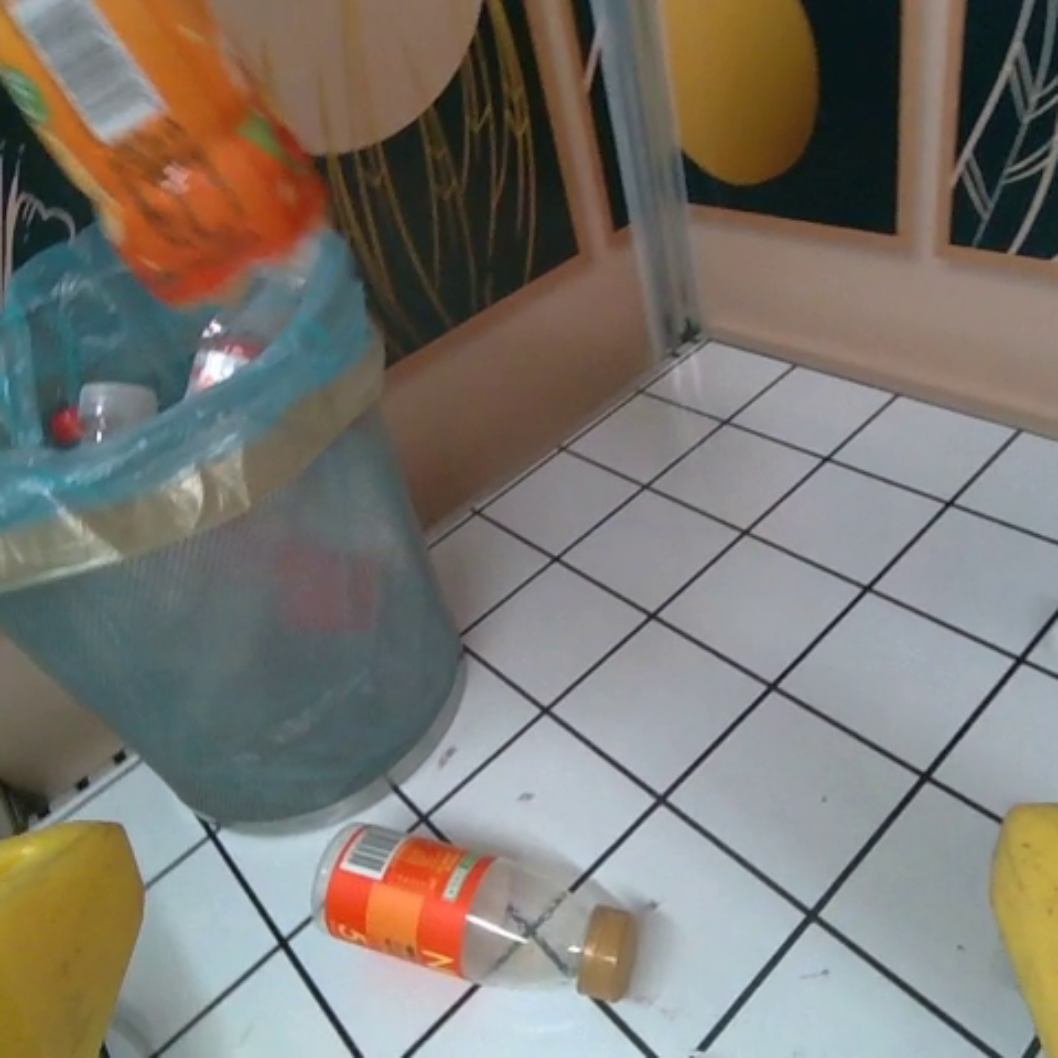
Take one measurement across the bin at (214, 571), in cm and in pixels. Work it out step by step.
Actual size ≈ 34.9 cm
Edge pixels: (56, 248), (208, 817)
Size in the image = sqrt((208 - 56)^2 + (817 - 248)^2) = 589 px
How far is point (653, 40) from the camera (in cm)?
73.1
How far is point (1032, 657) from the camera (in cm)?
49.8
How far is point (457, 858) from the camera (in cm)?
42.7
